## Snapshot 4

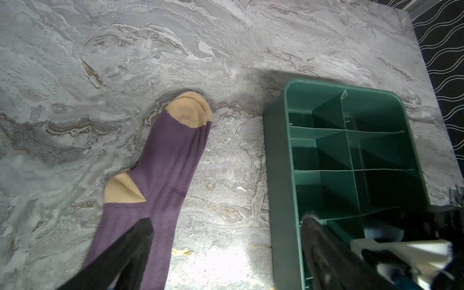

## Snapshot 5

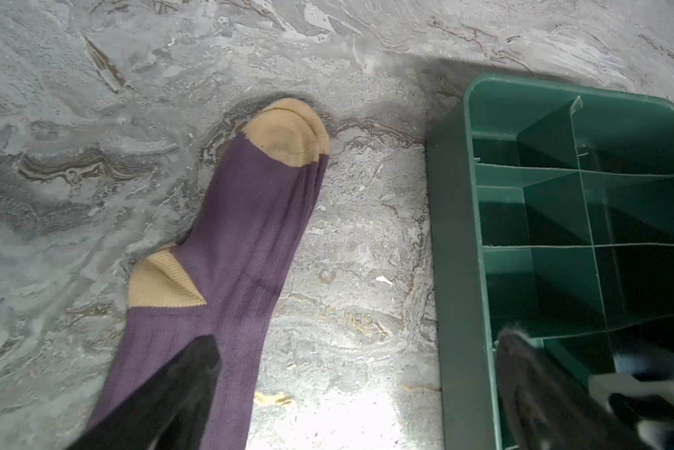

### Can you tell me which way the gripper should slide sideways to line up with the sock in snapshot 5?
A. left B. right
A.

